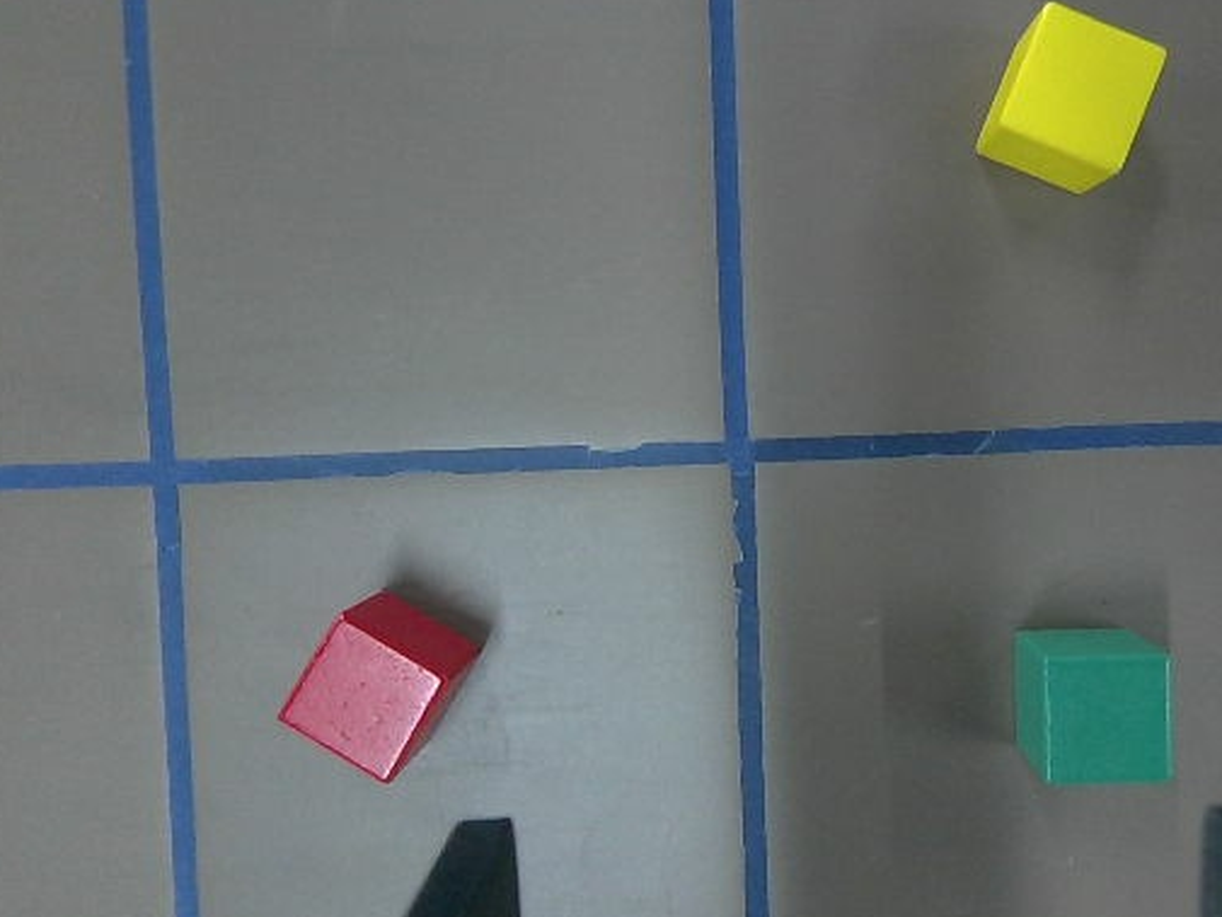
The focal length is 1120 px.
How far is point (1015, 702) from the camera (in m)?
0.473
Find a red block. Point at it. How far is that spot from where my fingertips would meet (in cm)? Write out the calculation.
Where the fingertips would meet: at (850, 836), depth ≈ 16.0 cm
Red block: at (388, 666), depth ≈ 42.5 cm
Forward = object depth − fingertip depth = 42.5 − 16.0 = 26.5 cm
Right of the fingertips ≈ -15.6 cm
Down from the fingertips ≈ 3.2 cm
Total distance = √(forward² + right² + down²) = √(26.5² + (-15.6)² + 3.2²) = 30.9 cm
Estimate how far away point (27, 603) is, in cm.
46.5
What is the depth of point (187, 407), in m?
0.463
